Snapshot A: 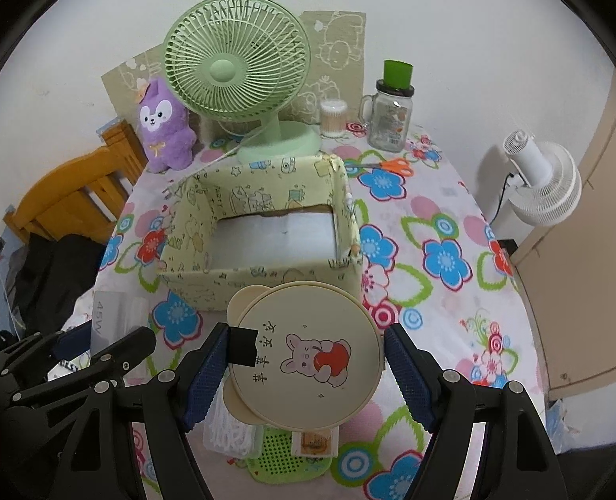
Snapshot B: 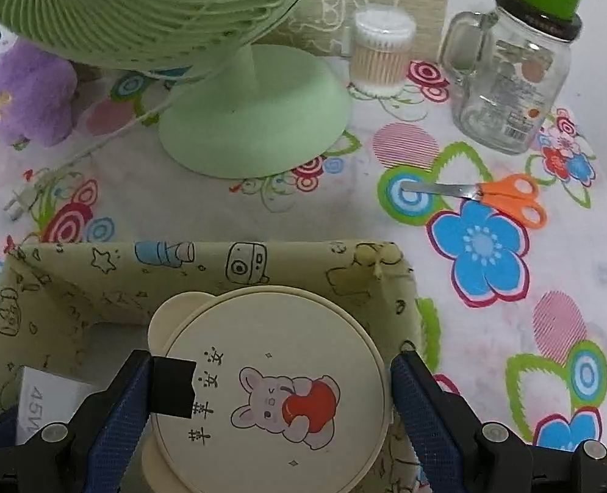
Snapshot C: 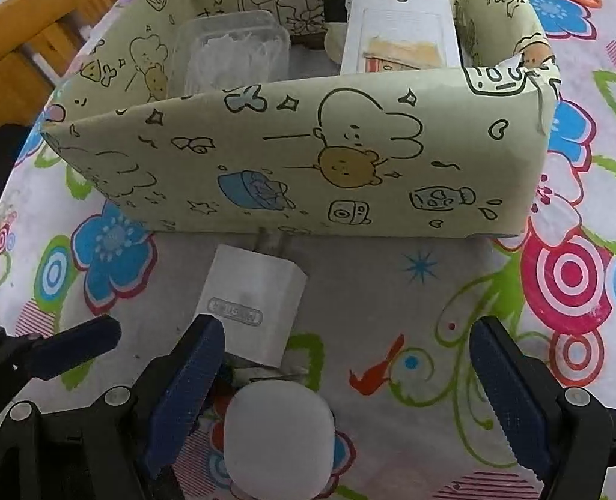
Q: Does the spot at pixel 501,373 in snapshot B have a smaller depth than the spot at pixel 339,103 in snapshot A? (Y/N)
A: Y
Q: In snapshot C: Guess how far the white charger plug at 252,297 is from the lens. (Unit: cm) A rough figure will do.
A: 15
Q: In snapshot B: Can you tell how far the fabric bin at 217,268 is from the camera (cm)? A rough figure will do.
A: 15
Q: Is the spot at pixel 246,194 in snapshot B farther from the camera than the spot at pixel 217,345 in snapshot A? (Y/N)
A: Y
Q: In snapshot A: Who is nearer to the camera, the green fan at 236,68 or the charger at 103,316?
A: charger
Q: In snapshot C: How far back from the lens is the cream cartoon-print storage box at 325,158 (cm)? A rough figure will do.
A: 11
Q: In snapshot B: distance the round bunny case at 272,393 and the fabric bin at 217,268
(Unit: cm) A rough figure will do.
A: 6
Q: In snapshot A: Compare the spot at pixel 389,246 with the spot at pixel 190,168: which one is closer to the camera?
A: spot at pixel 389,246
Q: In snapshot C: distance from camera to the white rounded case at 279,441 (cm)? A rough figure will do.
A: 14
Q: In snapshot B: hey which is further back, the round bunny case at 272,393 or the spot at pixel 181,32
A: spot at pixel 181,32
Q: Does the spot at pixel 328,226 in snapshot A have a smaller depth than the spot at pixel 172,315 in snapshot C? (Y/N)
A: N
